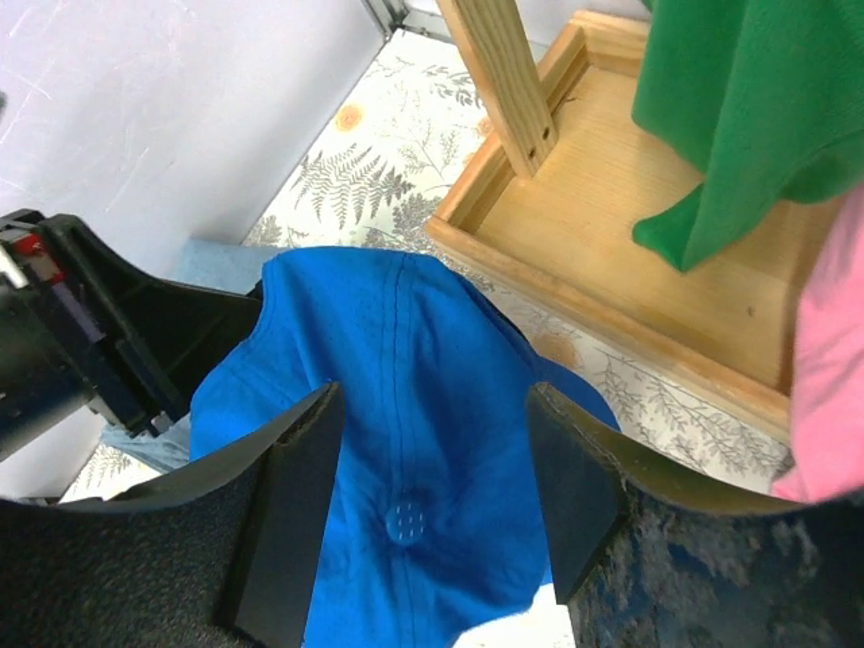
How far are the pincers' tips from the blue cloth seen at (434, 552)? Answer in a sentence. Distance from the claw tips to the blue cloth seen at (434, 552) is estimated at 0.070 m.
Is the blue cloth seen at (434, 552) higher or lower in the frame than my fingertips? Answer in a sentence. In the frame, the blue cloth seen at (434, 552) appears lower than the fingertips.
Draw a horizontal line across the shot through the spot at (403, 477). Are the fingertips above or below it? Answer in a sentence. The fingertips appear above the spot at (403, 477) in the shot.
